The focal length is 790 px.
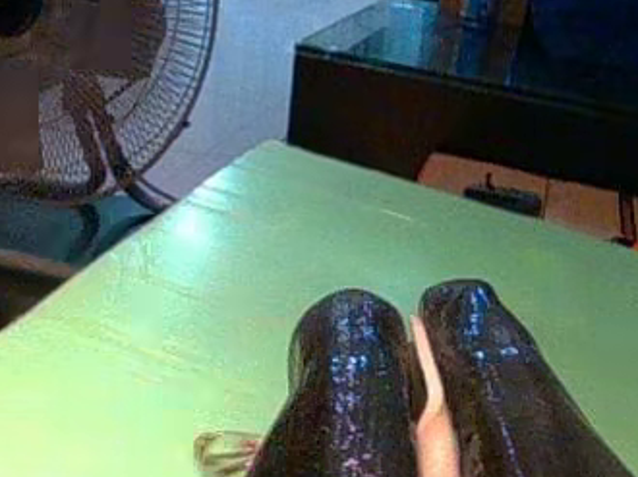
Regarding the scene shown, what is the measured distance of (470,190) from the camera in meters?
0.858

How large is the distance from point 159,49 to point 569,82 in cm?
50.0

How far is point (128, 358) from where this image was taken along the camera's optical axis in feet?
1.384

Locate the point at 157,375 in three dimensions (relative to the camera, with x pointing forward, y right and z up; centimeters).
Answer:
(41.2, -8.5, -7.3)

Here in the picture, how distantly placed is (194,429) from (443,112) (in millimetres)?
661

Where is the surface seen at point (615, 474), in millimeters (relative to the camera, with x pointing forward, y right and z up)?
(66, 26, -21)

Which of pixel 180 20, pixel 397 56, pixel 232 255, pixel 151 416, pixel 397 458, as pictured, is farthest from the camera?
pixel 397 56

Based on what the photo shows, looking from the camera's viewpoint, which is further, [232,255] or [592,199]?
[592,199]

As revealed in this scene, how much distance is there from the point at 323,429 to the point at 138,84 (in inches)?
33.35

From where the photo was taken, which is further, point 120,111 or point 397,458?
point 120,111

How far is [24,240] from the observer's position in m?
0.941

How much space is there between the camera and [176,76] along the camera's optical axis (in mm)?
837

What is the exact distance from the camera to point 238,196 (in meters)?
0.598

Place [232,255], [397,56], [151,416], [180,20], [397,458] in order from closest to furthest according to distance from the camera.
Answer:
[397,458] → [151,416] → [232,255] → [180,20] → [397,56]

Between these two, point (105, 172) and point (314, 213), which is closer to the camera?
point (314, 213)

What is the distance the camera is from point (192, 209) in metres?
0.570

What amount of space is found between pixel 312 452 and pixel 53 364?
1.230 feet

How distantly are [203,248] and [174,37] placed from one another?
0.373m

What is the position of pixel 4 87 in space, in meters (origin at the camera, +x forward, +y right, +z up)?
(0.885, -0.347, 0.166)

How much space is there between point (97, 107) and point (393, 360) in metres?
0.880

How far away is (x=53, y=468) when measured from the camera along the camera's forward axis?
349 millimetres

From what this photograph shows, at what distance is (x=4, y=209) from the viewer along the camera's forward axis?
1.005 metres

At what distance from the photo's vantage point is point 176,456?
0.363 meters
